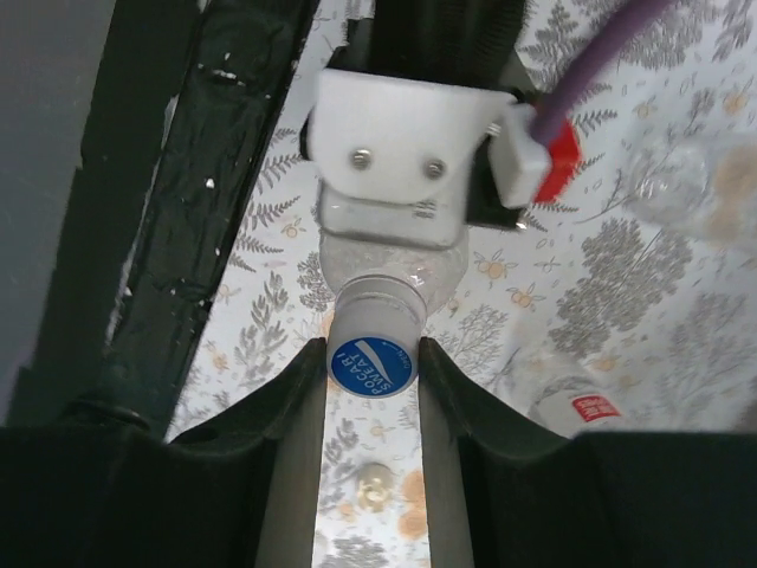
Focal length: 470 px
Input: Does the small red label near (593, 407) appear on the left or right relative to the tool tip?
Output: right
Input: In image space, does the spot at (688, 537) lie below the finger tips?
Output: yes
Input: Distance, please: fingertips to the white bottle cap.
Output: 2.2 centimeters
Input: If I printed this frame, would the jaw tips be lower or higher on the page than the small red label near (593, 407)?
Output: higher
